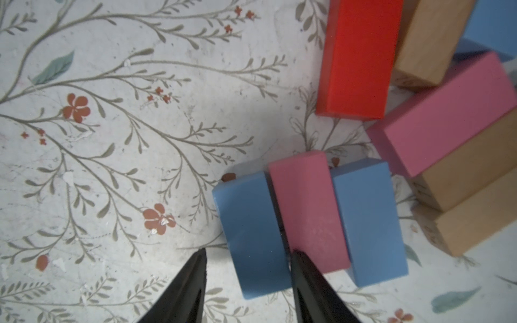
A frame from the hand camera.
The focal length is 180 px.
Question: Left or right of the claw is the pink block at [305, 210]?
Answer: right

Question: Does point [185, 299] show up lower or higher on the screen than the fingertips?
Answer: lower

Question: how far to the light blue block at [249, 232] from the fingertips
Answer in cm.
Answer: approx. 1.4 cm

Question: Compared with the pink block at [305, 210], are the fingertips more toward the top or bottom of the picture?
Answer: bottom

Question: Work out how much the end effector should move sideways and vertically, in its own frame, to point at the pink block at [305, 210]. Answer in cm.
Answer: 2.7 cm to the right, 2.4 cm up

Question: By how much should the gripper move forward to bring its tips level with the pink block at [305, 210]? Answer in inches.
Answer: approx. 0.4 in

